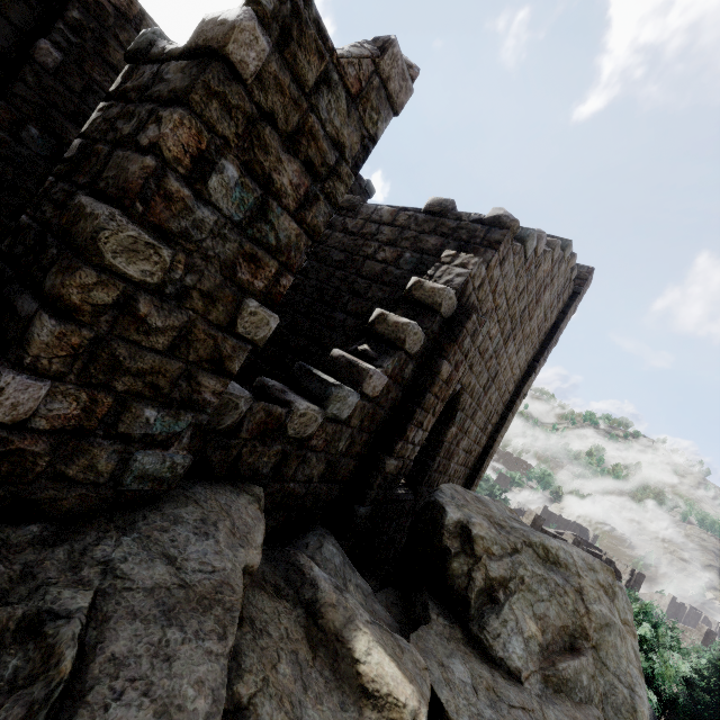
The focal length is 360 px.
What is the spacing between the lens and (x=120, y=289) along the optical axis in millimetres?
2062

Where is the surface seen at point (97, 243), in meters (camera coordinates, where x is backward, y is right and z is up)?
(-1.88, -1.37, 0.61)

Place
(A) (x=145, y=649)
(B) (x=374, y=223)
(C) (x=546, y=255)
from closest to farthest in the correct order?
(A) (x=145, y=649)
(B) (x=374, y=223)
(C) (x=546, y=255)

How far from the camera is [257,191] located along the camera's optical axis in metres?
2.45

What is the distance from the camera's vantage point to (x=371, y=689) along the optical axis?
2.75m

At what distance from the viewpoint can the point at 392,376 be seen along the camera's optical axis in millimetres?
5805

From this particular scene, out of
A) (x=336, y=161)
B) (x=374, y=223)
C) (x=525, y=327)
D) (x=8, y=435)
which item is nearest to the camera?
(x=8, y=435)

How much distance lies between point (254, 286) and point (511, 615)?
20.9ft

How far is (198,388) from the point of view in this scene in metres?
2.71

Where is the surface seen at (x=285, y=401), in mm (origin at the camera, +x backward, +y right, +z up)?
(-4301, -894, -491)

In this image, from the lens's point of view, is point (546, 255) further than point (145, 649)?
Yes

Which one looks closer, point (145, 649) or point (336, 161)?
point (145, 649)

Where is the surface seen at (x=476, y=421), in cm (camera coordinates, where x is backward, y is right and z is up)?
(-1191, 385, -203)

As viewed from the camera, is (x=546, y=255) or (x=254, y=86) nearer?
(x=254, y=86)

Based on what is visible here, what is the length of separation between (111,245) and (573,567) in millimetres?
9349

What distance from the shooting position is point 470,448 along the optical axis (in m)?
12.8

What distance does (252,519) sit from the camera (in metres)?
3.41

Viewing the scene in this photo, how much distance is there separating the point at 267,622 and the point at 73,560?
60.4 inches

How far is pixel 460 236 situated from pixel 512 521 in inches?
240

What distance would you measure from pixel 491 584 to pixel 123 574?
5.64 m

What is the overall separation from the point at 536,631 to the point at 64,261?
7.83m

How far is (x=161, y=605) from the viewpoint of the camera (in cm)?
208

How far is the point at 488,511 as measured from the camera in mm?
7199
